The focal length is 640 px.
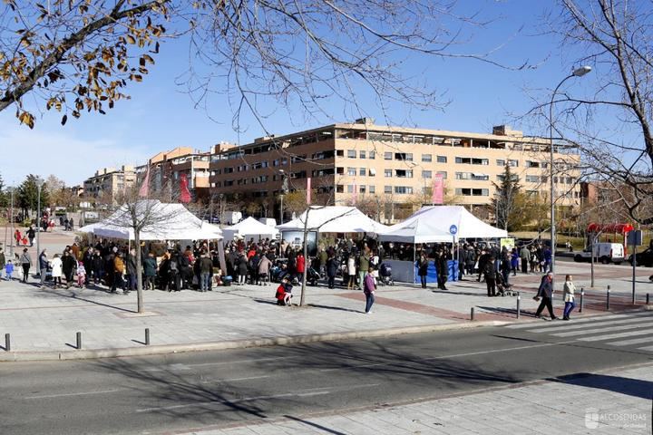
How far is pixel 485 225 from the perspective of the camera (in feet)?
107

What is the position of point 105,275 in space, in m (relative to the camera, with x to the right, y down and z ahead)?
(-9.12, 2.42, 26.48)

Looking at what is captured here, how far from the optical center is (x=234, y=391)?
10297 mm

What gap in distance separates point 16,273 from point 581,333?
27168mm

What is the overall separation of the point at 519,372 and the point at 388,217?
63701 mm

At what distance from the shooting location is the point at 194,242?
34.1 meters

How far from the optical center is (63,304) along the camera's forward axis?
20703 mm

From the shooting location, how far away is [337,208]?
117 ft

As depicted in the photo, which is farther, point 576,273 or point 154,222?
point 576,273

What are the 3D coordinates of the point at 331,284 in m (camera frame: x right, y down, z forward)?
(0.22, 2.90, 27.91)

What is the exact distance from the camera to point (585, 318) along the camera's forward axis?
67.6ft

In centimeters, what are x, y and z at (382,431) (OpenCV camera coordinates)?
(67, 256, 766)

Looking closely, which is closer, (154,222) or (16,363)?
(16,363)

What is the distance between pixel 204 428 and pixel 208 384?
297 centimetres

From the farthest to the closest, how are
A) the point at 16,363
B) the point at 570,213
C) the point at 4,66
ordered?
the point at 16,363 > the point at 570,213 > the point at 4,66

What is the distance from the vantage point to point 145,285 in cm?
2542

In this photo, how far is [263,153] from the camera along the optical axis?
7581cm

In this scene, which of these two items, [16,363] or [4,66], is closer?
[4,66]

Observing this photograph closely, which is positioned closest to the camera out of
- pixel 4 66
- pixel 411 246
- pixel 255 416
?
pixel 4 66

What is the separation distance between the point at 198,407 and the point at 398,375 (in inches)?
157

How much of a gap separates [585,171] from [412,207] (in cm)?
6789

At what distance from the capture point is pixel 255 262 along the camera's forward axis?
2783 cm

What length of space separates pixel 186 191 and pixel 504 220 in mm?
34947
